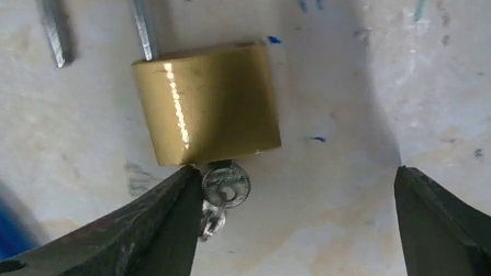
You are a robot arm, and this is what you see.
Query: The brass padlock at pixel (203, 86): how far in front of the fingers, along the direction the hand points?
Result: Roughly 0.9 centimeters ahead of the tips.
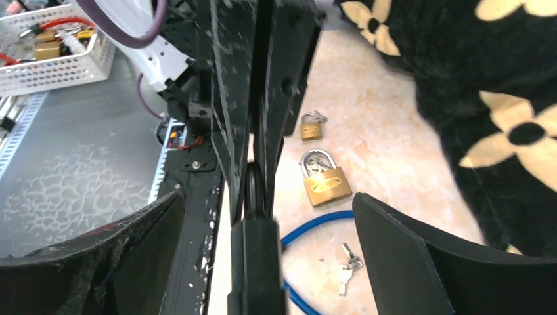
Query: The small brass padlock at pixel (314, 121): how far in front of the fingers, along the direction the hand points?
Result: Roughly 32.5 centimeters ahead of the tips.
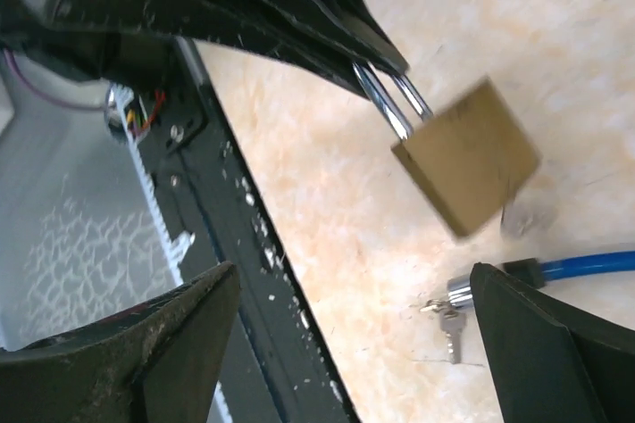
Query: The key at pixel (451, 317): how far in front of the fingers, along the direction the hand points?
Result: Roughly 4.5 centimeters ahead of the tips.
